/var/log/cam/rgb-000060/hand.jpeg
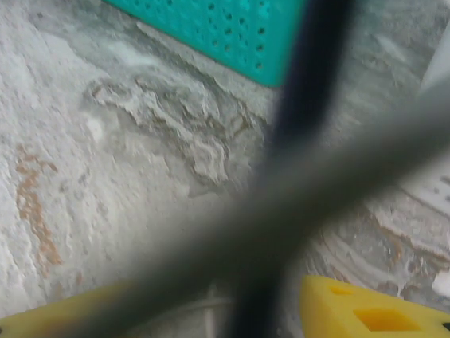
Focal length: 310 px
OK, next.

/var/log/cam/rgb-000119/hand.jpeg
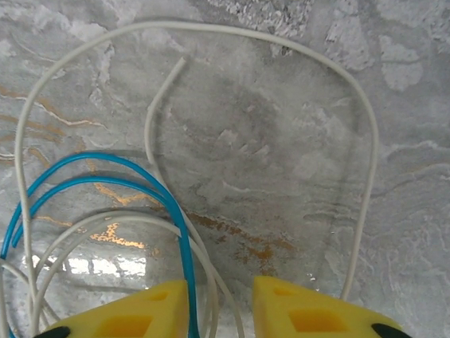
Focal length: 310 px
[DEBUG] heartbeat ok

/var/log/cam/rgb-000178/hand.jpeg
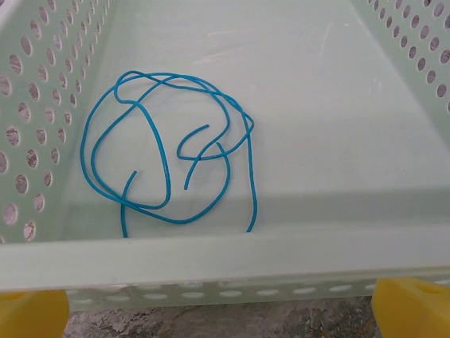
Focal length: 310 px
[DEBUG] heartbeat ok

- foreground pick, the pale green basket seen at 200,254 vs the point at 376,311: pale green basket seen at 200,254
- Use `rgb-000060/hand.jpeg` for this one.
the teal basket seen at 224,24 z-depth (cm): 17.3
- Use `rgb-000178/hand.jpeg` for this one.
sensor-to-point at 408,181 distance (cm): 18.3
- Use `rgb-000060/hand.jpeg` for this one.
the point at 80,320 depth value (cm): 7.0
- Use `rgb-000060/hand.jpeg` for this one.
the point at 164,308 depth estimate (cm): 12.9
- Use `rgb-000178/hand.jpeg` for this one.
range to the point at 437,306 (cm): 7.1
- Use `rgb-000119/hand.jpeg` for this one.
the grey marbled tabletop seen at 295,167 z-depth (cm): 9.8
